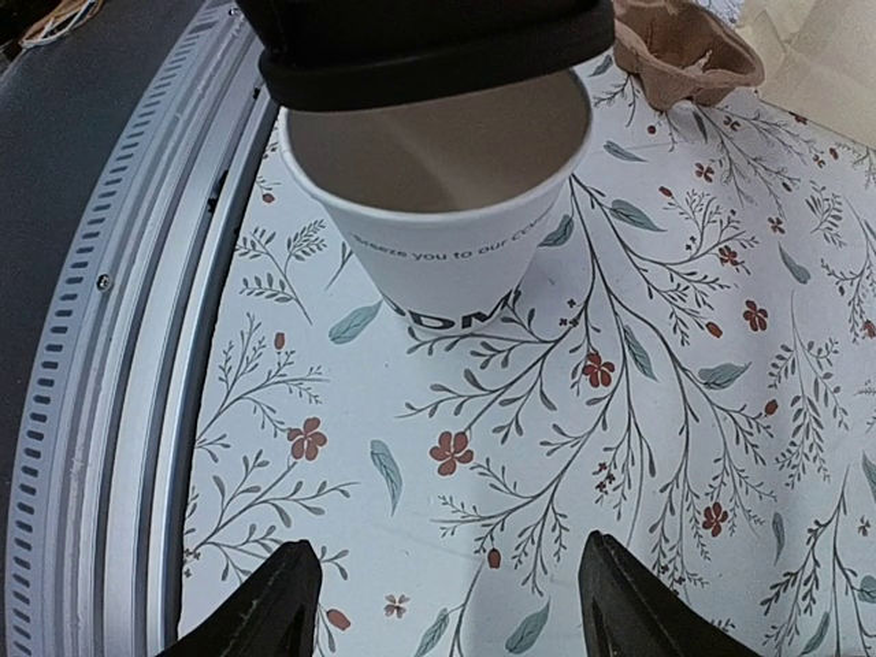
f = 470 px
Estimate the sideways and vertical offset of the black lid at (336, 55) from the gripper's line of sight.
1in left, 4in up
If the end effector travels 1.7in straight along where it's pointed, does it stop short of the black lid? Answer yes or no.
no
